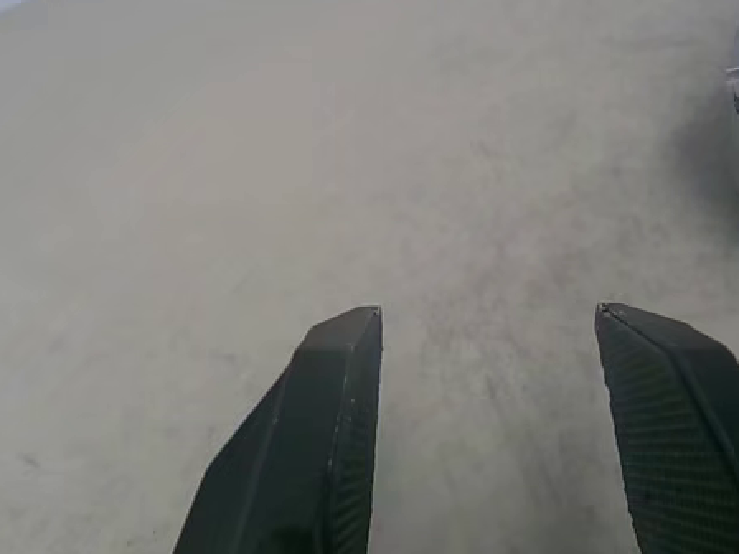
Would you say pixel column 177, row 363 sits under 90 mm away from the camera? no
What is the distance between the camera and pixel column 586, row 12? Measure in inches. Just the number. 8.7
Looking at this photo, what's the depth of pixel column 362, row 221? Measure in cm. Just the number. 18.4
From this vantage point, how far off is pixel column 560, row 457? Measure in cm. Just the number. 11.6
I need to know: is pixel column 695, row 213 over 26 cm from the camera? no
